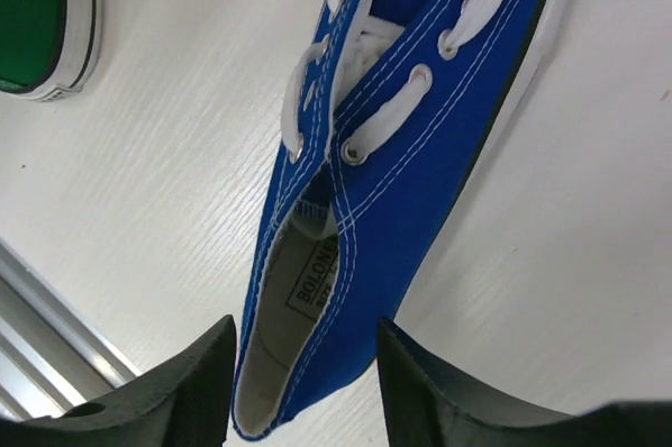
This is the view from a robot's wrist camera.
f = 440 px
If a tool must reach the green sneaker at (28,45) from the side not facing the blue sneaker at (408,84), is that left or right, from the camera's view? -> left
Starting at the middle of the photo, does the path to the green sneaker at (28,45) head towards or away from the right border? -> away from
